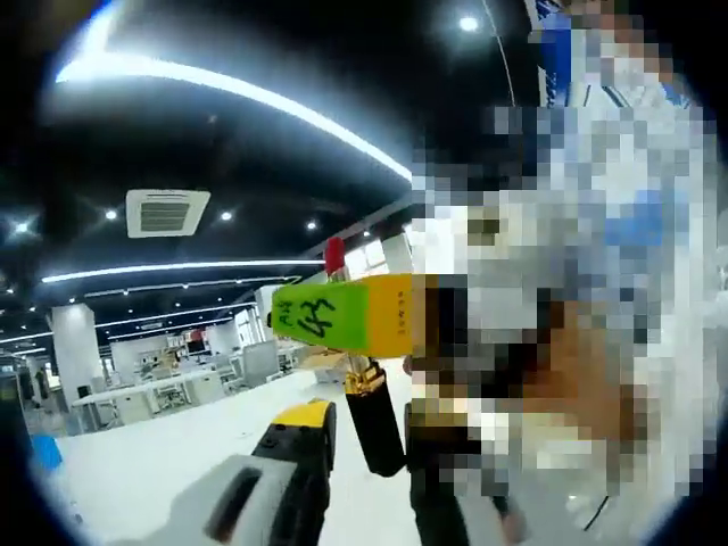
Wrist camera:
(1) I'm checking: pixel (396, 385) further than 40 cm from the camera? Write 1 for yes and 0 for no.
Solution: 1
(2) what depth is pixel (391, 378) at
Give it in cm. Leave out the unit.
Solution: 77.1
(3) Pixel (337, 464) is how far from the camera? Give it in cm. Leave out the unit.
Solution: 32.0
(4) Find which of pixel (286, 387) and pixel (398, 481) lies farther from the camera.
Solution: pixel (286, 387)
